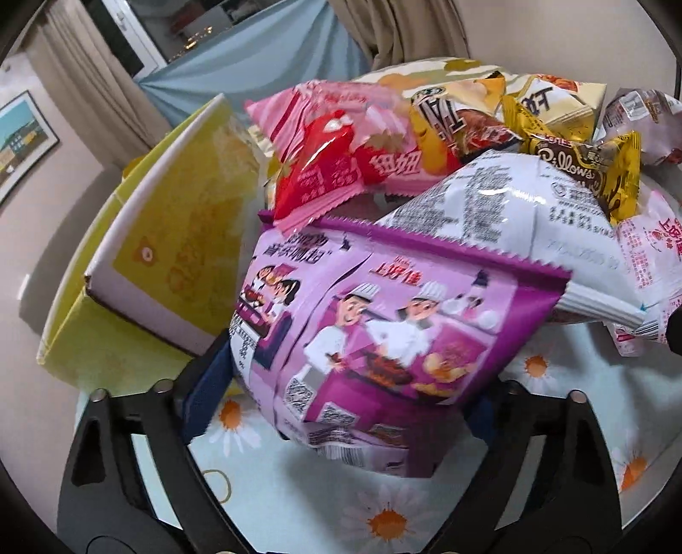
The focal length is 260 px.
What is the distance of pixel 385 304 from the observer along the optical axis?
0.07m

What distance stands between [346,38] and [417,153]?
1508 mm

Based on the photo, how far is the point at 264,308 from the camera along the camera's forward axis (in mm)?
95

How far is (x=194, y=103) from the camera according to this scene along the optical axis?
3.812 ft

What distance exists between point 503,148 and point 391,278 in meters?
0.11

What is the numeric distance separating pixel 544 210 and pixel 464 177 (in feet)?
0.11

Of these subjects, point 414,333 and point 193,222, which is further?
point 193,222

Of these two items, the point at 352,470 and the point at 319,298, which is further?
the point at 352,470

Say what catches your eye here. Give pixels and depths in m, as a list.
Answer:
- yellow box (171, 238): 0.113 m
- purple chip bag (375, 337): 0.070 m

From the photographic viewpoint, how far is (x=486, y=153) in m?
0.09

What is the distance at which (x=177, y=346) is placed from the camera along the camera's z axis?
0.344 feet

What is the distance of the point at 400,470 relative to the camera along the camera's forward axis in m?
0.07

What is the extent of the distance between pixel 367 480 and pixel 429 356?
0.10 metres

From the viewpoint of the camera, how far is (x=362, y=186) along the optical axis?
11.5 cm

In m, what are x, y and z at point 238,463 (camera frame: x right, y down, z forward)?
(-0.069, 0.137, 0.129)

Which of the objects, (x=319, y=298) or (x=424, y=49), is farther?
(x=424, y=49)

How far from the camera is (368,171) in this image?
11.5 cm

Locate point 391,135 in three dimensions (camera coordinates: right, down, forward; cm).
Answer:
(2.4, -6.0, 11.3)
